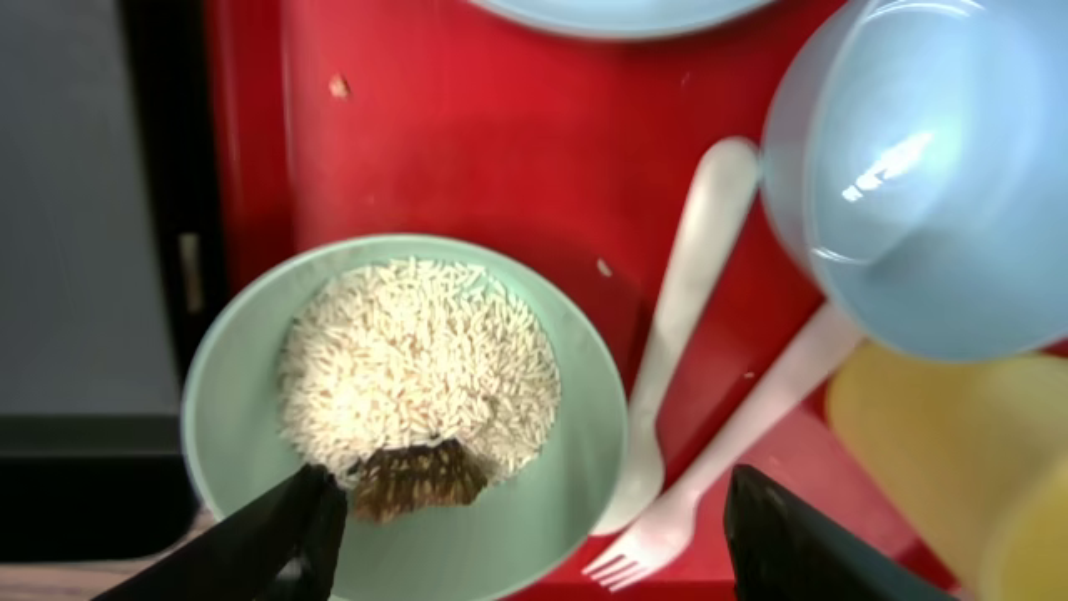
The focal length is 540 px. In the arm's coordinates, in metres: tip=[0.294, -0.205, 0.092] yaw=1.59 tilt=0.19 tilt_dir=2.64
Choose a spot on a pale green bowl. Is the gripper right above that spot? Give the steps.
Pale green bowl: pixel (461, 553)
Going straight down, the gripper lands at: (506, 324)
Error right in the picture ≈ -0.016 m
Error up in the picture ≈ -0.071 m
Picture right, in the arm's axes = (cos(yaw), sin(yaw)) = (cos(1.59), sin(1.59)) = (-0.019, 1.000)
Picture up, in the arm's axes = (-sin(yaw), cos(yaw)) = (-1.000, -0.019)
Move = error right * picture right + error up * picture up = -0.016 * (-0.019, 1.000) + (-0.071) * (-1.000, -0.019) = (0.071, -0.015) m
New position = tip + move = (0.294, -0.205) + (0.071, -0.015) = (0.365, -0.220) m
Distance to move = sqrt(0.071^2 + (-0.015)^2) = 0.073 m
Lined up (within 0.02 m)? 0.073 >= 0.02, so no
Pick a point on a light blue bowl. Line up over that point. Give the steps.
Light blue bowl: pixel (918, 131)
Going straight down, the gripper lands at: (506, 324)
Error right in the picture ≈ 0.138 m
Error up in the picture ≈ 0.065 m
Picture right, in the arm's axes = (cos(yaw), sin(yaw)) = (cos(1.59), sin(1.59)) = (-0.019, 1.000)
Picture up, in the arm's axes = (-sin(yaw), cos(yaw)) = (-1.000, -0.019)
Move = error right * picture right + error up * picture up = 0.138 * (-0.019, 1.000) + 0.065 * (-1.000, -0.019) = (-0.068, 0.137) m
New position = tip + move = (0.294, -0.205) + (-0.068, 0.137) = (0.226, -0.068) m
Distance to move = sqrt((-0.068)^2 + 0.137^2) = 0.153 m
Lined up before the move (within 0.02 m)? 0.153 >= 0.02, so no
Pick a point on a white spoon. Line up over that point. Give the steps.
White spoon: pixel (728, 172)
Going straight down, the gripper lands at: (506, 324)
Error right in the picture ≈ 0.073 m
Error up in the picture ≈ 0.051 m
Picture right, in the arm's axes = (cos(yaw), sin(yaw)) = (cos(1.59), sin(1.59)) = (-0.019, 1.000)
Picture up, in the arm's axes = (-sin(yaw), cos(yaw)) = (-1.000, -0.019)
Move = error right * picture right + error up * picture up = 0.073 * (-0.019, 1.000) + 0.051 * (-1.000, -0.019) = (-0.052, 0.072) m
New position = tip + move = (0.294, -0.205) + (-0.052, 0.072) = (0.242, -0.133) m
Distance to move = sqrt((-0.052)^2 + 0.072^2) = 0.089 m
Lined up before the move (within 0.02 m)? 0.089 >= 0.02, so no
